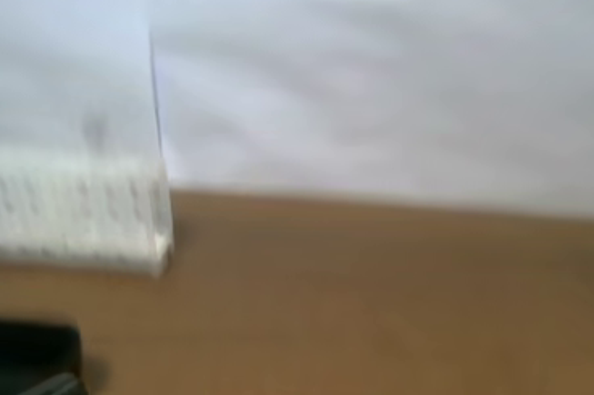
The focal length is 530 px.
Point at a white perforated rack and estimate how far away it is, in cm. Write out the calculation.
Pixel: (42, 210)
Endpoints: (49, 261), (54, 157)
Apparent span = sqrt((54 - 49)^2 + (261 - 157)^2) = 104 px
Actual span: about 9.2 cm
Depth = focal length * actual span / apparent span = 530 * 9.2 / 104 = 46.9 cm
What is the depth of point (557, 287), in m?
0.470
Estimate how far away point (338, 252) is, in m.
0.496
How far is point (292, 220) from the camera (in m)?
0.542
